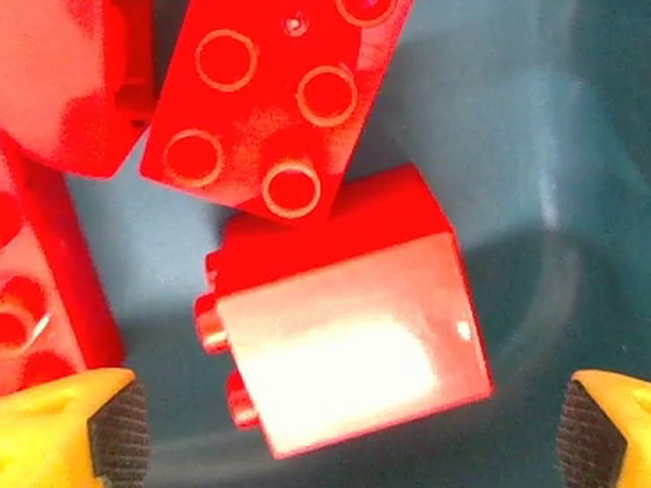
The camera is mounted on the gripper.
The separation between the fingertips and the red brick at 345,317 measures 17 millimetres.
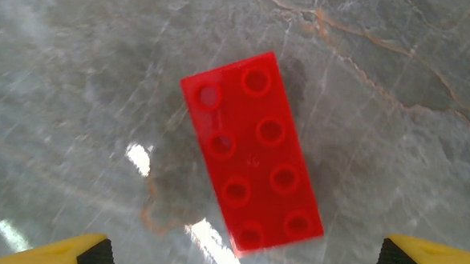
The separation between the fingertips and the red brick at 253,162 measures 27 millimetres.
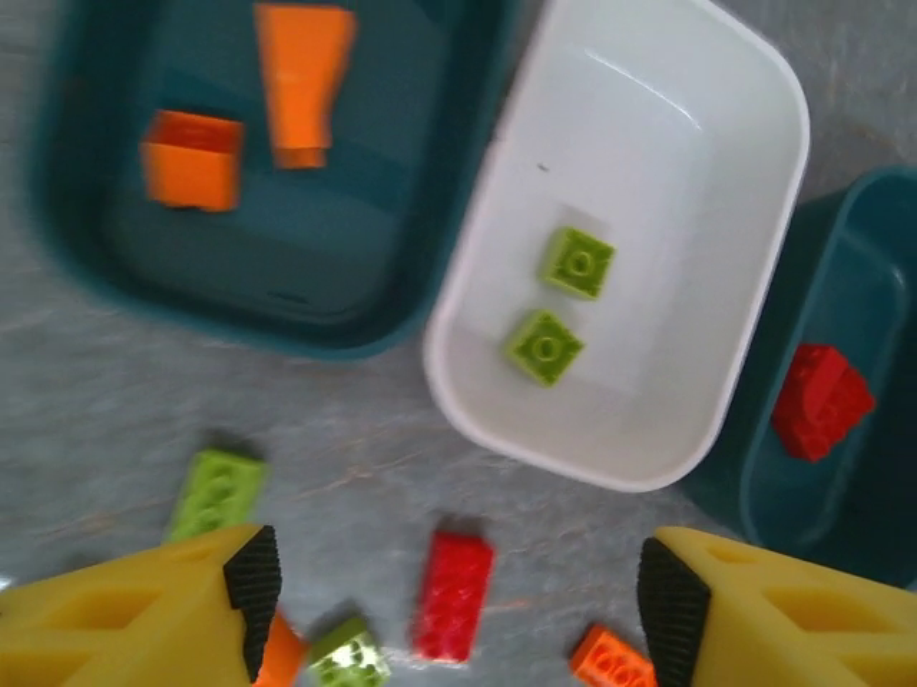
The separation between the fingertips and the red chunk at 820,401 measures 344 millimetres.
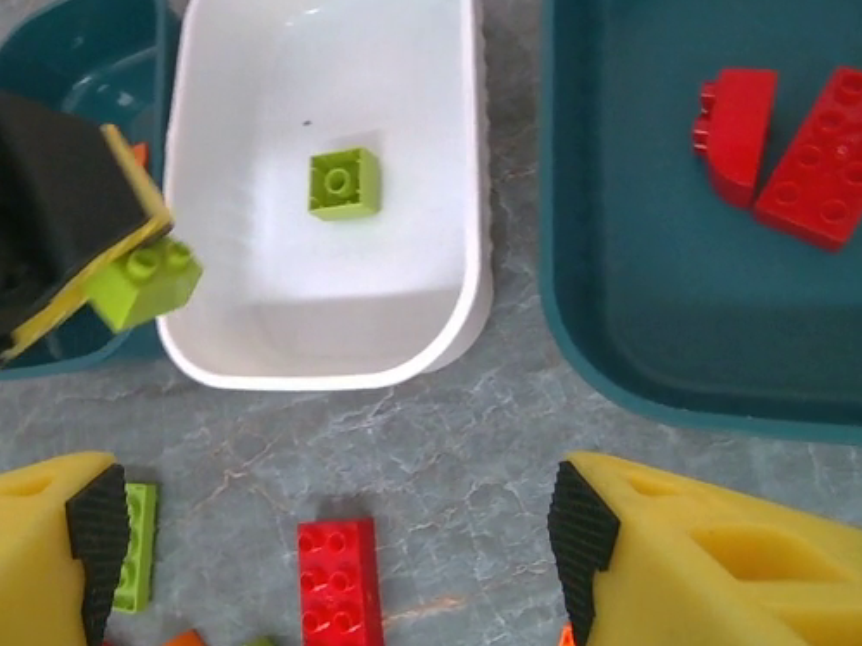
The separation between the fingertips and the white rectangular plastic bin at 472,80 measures 219 millimetres.
